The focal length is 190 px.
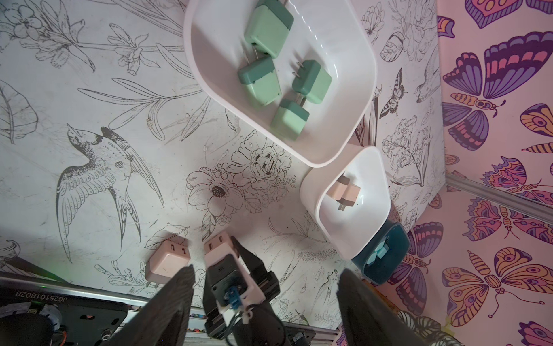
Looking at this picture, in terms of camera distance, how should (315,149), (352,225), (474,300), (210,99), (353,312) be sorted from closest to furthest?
1. (353,312)
2. (210,99)
3. (315,149)
4. (352,225)
5. (474,300)

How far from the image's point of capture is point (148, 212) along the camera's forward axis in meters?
0.25

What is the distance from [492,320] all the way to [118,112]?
40.84 inches

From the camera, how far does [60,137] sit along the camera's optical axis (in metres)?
0.18

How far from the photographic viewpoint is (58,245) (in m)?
0.21

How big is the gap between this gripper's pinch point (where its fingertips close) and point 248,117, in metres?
0.15

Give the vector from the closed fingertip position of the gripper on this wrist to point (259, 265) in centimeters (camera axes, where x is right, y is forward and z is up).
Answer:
(-1.1, 17.8, -7.5)

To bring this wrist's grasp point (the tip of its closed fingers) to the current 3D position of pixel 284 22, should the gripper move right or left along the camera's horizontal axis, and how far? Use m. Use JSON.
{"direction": "right", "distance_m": 0.020}

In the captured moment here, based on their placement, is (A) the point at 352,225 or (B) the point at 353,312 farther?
(A) the point at 352,225

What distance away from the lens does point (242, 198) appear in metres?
0.32

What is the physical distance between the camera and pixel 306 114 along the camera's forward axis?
0.28 m

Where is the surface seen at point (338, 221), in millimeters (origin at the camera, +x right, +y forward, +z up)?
(176, 480, -120)

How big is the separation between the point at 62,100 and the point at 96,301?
235mm

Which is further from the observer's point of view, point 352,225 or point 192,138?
point 352,225

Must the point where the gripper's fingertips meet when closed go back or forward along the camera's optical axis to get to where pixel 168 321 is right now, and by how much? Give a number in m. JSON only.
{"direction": "back", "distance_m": 0.023}

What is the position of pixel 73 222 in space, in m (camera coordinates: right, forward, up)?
(-0.214, 0.213, -0.055)

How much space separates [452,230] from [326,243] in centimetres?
61.1

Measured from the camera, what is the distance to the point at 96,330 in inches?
9.87

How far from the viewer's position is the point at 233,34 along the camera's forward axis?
0.738 feet

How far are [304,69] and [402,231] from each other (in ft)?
1.72

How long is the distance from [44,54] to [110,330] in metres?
0.32

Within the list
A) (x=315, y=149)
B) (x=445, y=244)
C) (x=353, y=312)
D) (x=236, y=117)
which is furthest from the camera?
(x=445, y=244)

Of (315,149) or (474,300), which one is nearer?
(315,149)

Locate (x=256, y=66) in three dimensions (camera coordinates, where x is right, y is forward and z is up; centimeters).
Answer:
(-1.3, 22.7, 11.3)

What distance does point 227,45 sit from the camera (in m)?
0.23

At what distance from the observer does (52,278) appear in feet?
0.73

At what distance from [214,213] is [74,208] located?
6.19 inches
